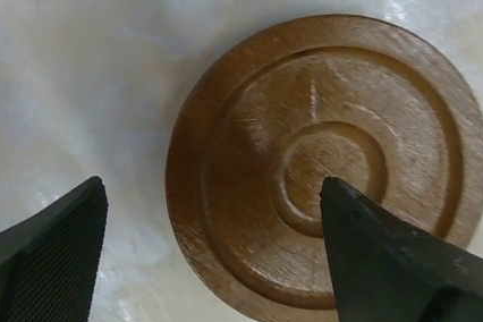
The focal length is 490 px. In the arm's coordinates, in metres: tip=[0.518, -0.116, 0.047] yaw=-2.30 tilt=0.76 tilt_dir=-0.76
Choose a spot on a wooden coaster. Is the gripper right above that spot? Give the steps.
Wooden coaster: at (333, 98)
Where the gripper would land: (211, 178)
Gap right in the picture ~ 0.042 m
Gap up in the picture ~ 0.027 m
Picture right, in the arm's axes = (cos(yaw), sin(yaw)) = (cos(-2.30), sin(-2.30)) = (-0.666, -0.746)
Picture up, in the arm's axes = (-sin(yaw), cos(yaw)) = (0.746, -0.666)
Move = gap right * picture right + gap up * picture up = 0.042 * (-0.666, -0.746) + 0.027 * (0.746, -0.666) = (-0.008, -0.049) m
Goal = tip + move = (0.518, -0.116) + (-0.008, -0.049) = (0.510, -0.165) m
Length of the move = sqrt((-0.008)**2 + (-0.049)**2) = 0.050 m
Lined up (within 0.02 m)? 0.050 >= 0.02, so no
